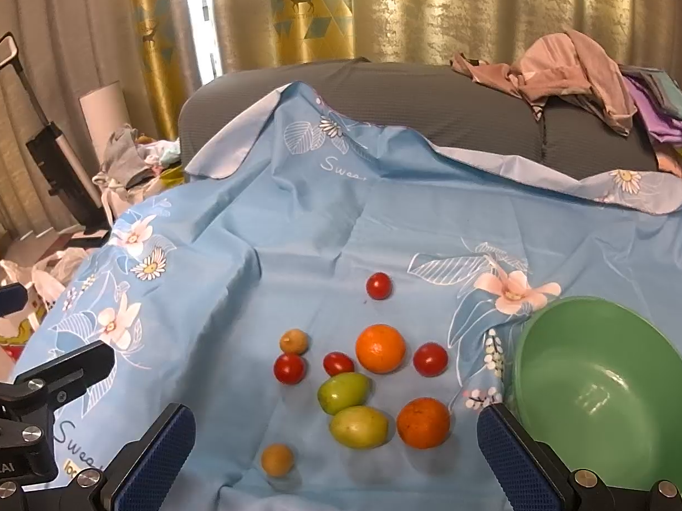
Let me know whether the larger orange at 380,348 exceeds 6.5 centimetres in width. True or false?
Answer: False
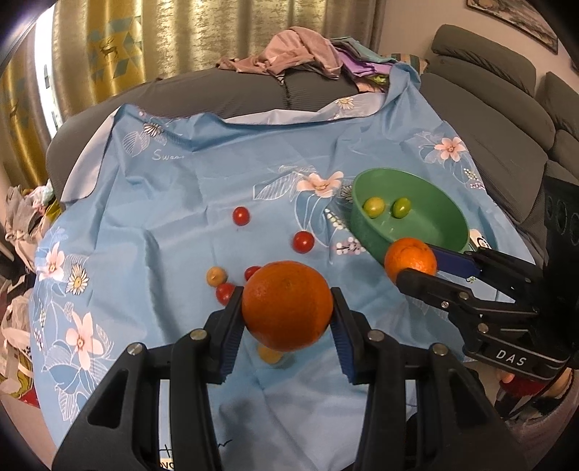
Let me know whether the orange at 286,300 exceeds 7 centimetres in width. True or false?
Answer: False
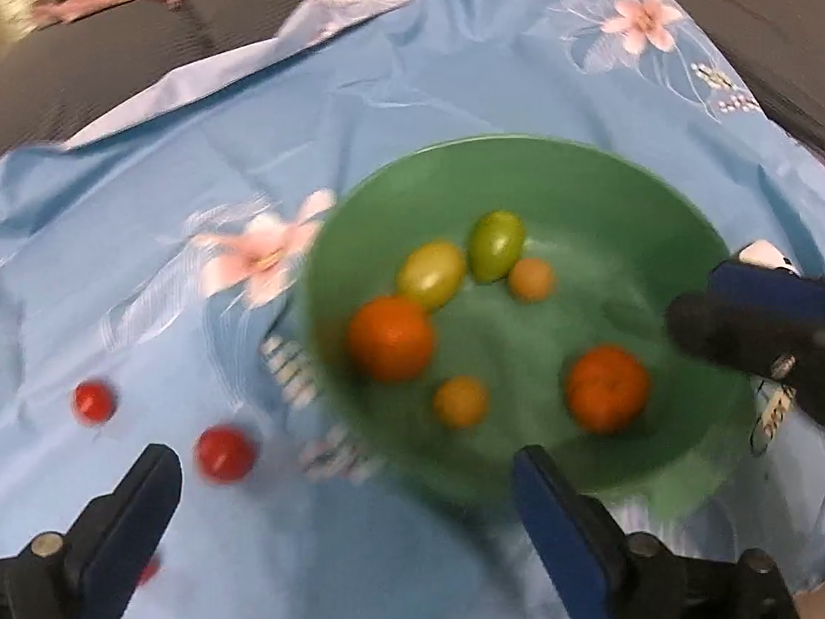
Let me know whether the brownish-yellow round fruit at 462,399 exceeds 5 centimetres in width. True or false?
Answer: False
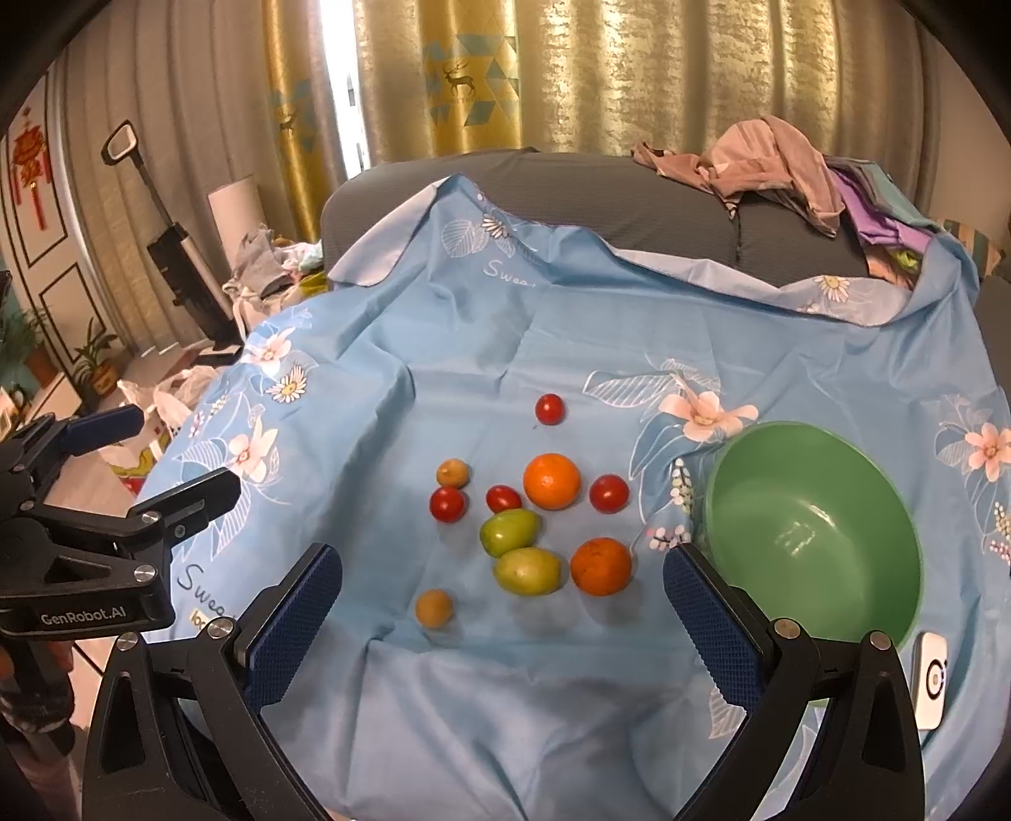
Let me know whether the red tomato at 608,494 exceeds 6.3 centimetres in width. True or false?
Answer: False
